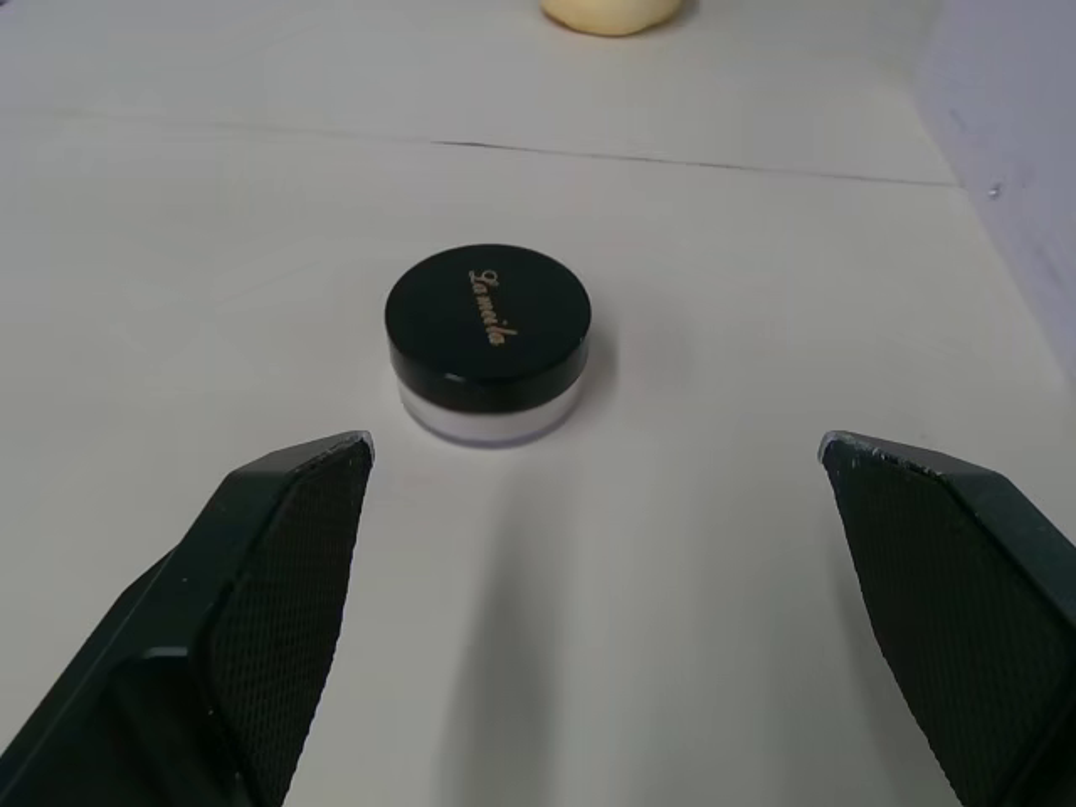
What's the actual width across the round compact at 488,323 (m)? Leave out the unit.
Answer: 0.049
